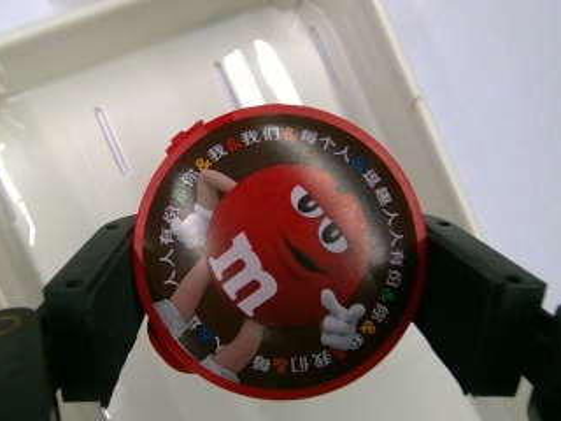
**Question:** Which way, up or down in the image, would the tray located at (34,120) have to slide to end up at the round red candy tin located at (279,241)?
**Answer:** down

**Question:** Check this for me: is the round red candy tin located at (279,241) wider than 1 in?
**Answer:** yep

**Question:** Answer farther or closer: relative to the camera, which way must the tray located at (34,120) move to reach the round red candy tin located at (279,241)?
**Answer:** closer

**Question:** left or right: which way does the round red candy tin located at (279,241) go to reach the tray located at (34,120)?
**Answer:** left

